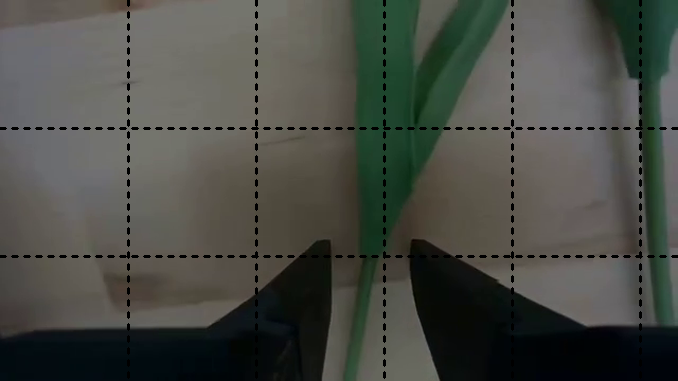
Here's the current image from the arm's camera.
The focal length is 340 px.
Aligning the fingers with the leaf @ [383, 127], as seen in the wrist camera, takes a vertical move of 4.0 cm up.
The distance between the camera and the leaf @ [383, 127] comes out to 9.3 cm.
